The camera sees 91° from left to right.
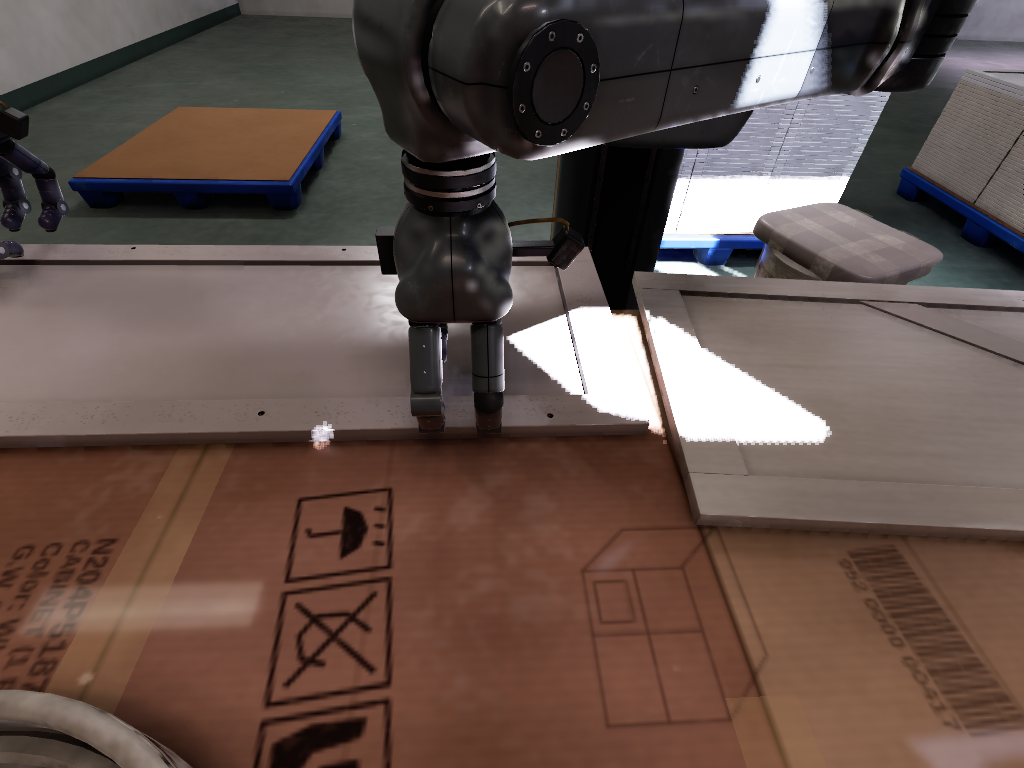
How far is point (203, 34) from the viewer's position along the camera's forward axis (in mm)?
5541

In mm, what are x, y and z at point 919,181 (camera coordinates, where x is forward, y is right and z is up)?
(2727, 2204, 1095)

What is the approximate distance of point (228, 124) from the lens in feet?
9.619

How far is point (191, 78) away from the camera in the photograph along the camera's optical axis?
418.1 cm

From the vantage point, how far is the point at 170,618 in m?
0.334

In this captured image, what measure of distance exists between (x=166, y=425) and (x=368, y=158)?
116.83 inches

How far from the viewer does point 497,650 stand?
0.327m

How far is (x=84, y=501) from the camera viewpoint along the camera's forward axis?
0.396 metres

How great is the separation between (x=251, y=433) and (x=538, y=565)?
268 mm

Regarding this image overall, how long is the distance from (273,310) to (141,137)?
302.8cm

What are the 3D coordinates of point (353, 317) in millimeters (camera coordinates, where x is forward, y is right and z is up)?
(569, -179, 75)

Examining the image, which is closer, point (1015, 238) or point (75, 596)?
point (75, 596)

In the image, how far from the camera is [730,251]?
215.6 cm

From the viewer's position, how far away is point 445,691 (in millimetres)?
309

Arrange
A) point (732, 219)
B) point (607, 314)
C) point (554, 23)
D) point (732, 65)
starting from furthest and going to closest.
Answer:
point (732, 219) > point (607, 314) > point (732, 65) > point (554, 23)

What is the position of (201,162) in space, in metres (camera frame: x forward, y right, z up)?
(2.497, -1.537, 1.097)

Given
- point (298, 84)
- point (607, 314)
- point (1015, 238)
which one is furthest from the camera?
point (298, 84)

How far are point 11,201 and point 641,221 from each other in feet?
3.250

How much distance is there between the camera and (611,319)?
57.4cm

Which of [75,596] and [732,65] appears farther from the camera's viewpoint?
[75,596]

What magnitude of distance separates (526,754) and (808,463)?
32.4 centimetres

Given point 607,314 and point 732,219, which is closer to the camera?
point 607,314

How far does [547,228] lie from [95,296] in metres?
2.053
